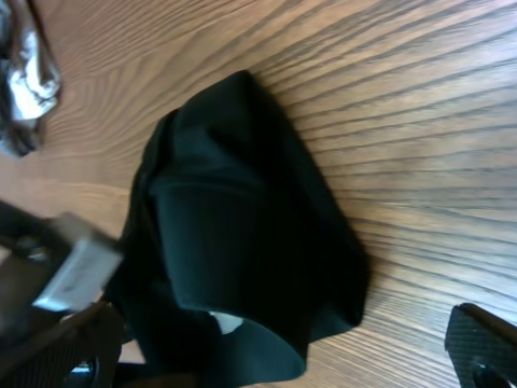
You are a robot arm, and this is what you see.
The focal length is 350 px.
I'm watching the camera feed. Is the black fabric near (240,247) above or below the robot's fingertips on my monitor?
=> Above.
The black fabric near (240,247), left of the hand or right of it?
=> Left.
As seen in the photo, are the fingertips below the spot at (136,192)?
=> Yes.
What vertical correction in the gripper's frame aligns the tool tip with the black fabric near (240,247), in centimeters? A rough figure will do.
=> Down: 3cm.
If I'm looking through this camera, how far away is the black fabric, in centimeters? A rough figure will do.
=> Approx. 18cm.
